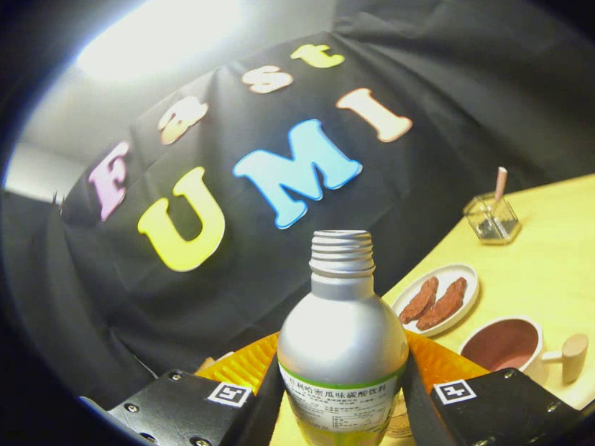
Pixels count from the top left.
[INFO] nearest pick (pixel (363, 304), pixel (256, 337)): Pixel (363, 304)
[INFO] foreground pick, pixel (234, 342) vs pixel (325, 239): Pixel (325, 239)
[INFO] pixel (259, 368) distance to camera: 93 millimeters
